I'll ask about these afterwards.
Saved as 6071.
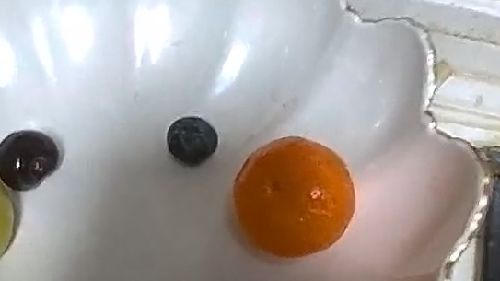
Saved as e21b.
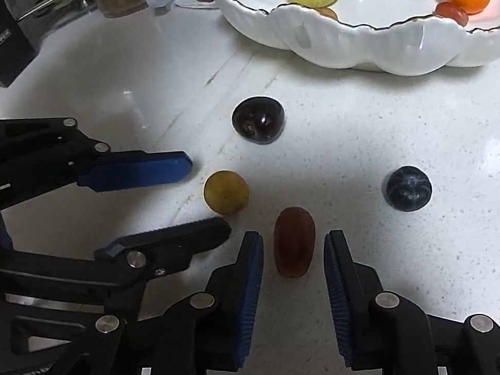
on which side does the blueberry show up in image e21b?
right
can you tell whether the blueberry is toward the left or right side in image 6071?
left
